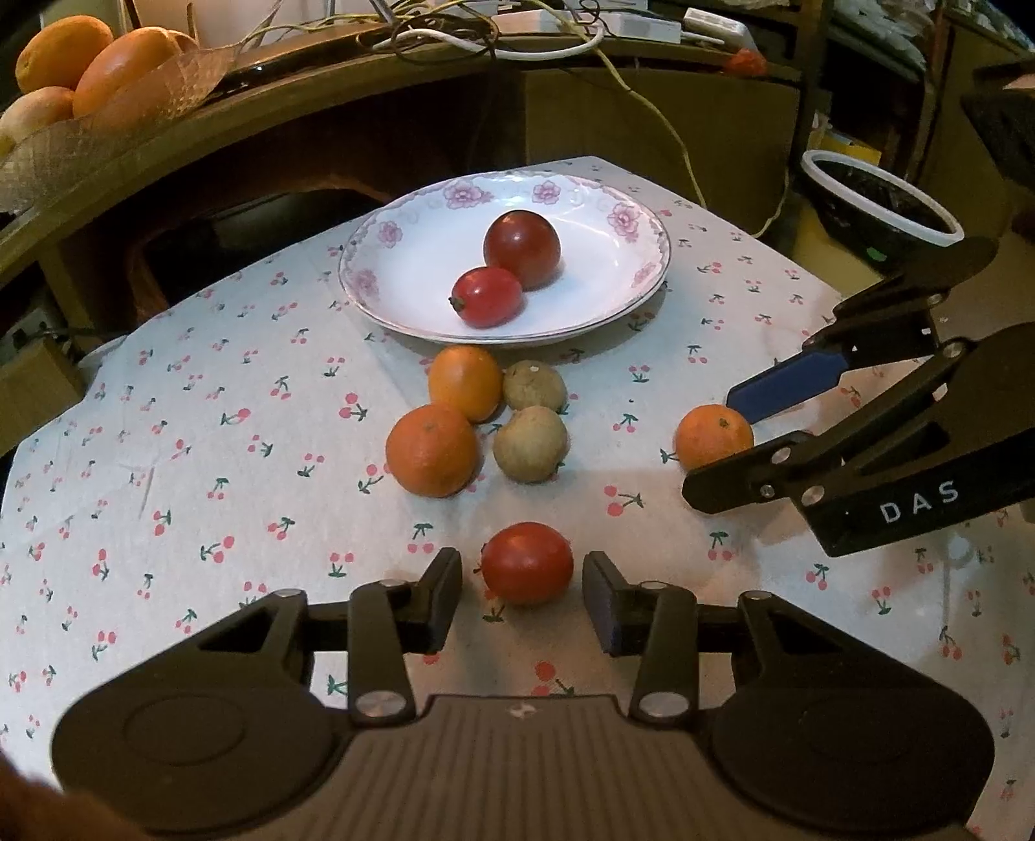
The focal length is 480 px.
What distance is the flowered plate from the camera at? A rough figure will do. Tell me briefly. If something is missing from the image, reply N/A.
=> Measured from the camera, the flowered plate is 0.27 metres away.
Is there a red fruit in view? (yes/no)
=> yes
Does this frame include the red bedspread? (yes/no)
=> no
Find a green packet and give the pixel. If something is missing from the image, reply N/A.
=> N/A
